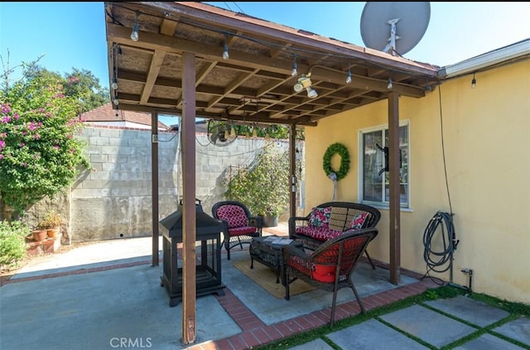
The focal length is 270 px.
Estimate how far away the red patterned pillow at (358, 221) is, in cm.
444.1
